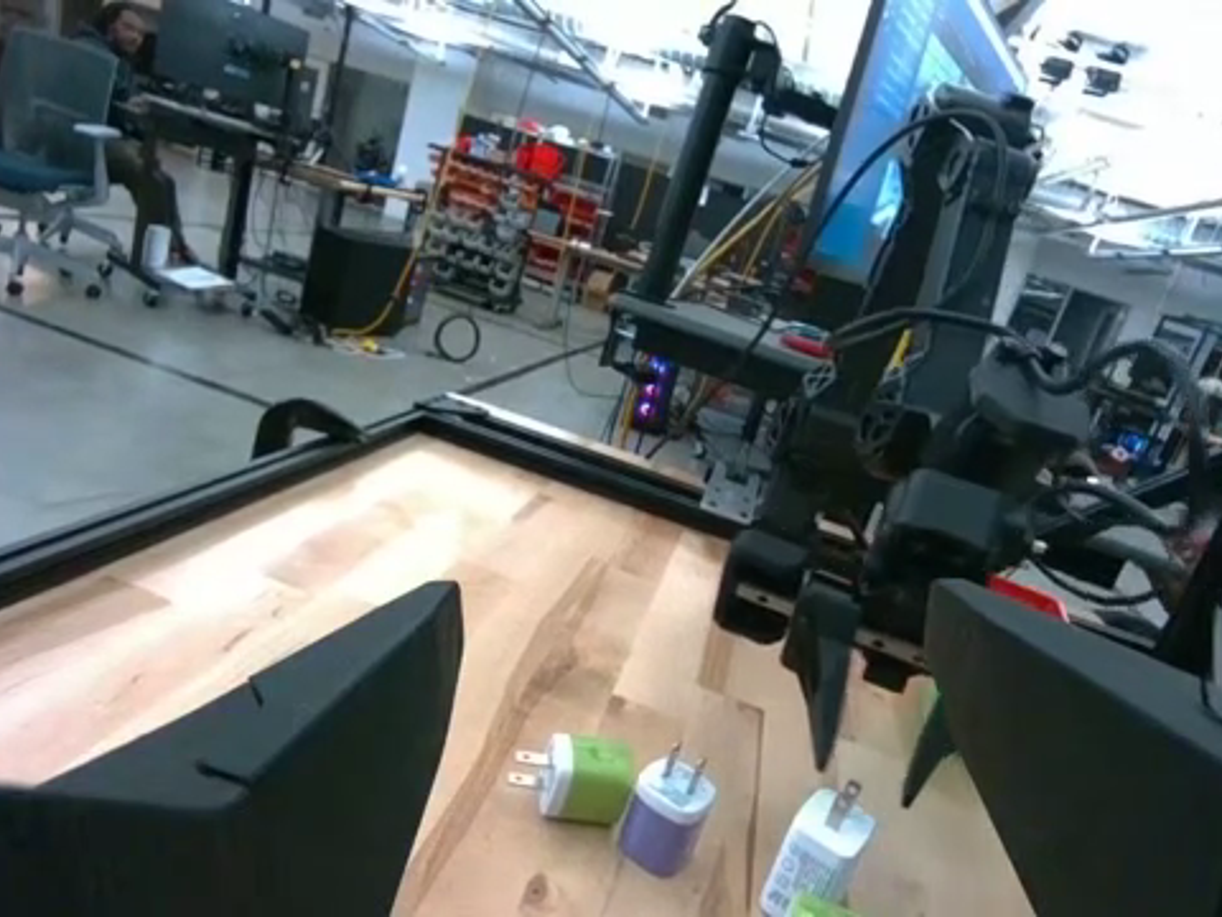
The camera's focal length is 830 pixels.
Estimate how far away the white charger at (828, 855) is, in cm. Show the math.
Actual size ~ 2.8 cm
Edges: (784, 837), (854, 867)
Size in the image = sqrt((854 - 784)**2 + (867 - 837)**2) = 76 px
Distance = focal length * actual size / size in the image = 830 * 2.8 / 76 = 30.6 cm
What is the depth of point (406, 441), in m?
0.756
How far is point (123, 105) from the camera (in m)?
3.574
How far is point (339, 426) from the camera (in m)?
0.665
